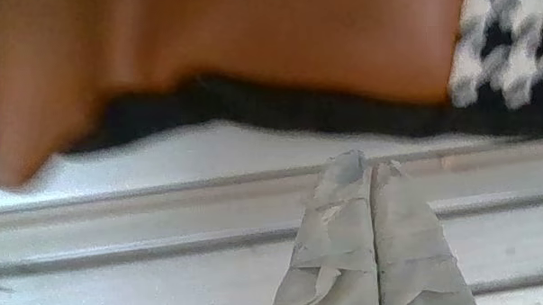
Of point (266, 219) and point (345, 67), the one with the larger depth is point (266, 219).
Point (327, 59) appears at a camera distance of 220 millimetres.
The estimated distance from point (345, 67) to point (369, 132) is 54 millimetres.
The depth of point (175, 184) is 303 millimetres.
Relative to the camera, point (369, 132) sits at a depth of 268 millimetres.
